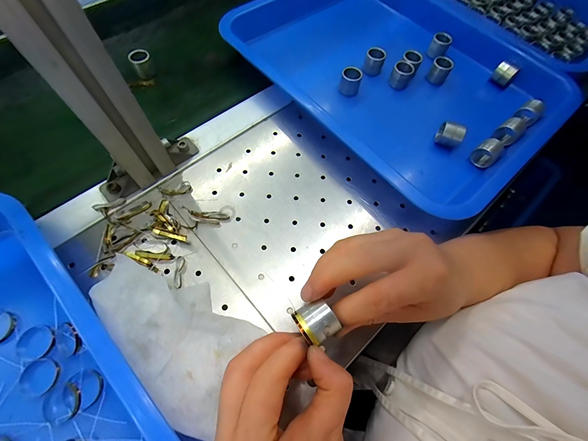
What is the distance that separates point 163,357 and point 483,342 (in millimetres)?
229

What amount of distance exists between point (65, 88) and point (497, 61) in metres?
0.49

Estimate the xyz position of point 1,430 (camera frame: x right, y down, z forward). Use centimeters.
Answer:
(-20.4, 14.7, 19.2)

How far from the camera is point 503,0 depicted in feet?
1.41

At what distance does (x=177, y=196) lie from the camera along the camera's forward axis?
11.04 inches

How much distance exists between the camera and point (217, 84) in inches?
14.02

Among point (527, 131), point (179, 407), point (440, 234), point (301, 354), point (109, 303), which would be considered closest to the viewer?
point (301, 354)

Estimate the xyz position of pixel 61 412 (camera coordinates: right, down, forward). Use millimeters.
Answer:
(-166, 137, 196)

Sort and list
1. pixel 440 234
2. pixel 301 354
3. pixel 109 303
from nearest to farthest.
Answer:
pixel 301 354 → pixel 109 303 → pixel 440 234

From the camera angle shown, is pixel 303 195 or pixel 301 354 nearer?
pixel 301 354

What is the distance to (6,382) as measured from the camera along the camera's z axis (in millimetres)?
202

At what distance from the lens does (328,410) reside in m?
0.14

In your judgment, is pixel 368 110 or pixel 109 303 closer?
pixel 109 303

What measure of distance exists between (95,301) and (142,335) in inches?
1.86

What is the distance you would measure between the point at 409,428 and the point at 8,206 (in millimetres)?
349

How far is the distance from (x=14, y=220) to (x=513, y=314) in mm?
385

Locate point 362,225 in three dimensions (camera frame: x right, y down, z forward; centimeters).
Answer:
(6.9, 0.5, 27.8)

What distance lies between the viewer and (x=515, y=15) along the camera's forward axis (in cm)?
42.3

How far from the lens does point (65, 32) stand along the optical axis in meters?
0.16

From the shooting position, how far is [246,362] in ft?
0.51

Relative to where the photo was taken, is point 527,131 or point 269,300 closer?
point 269,300

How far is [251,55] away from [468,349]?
359 mm

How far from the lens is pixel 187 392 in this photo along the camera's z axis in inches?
7.71
